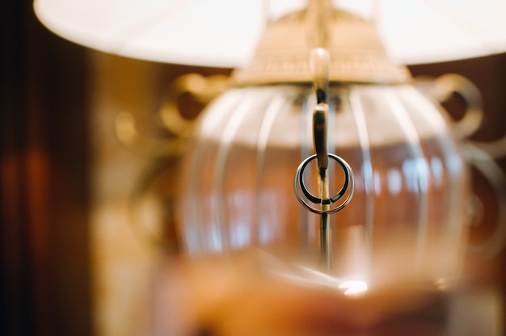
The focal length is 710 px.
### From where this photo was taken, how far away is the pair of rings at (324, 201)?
10.0 inches

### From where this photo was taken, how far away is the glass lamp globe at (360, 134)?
14.2 inches

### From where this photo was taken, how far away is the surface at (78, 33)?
15.6 inches

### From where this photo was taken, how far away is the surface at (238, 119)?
15.2 inches

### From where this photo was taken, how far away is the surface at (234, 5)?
17.6 inches

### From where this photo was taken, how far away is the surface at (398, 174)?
14.2 inches

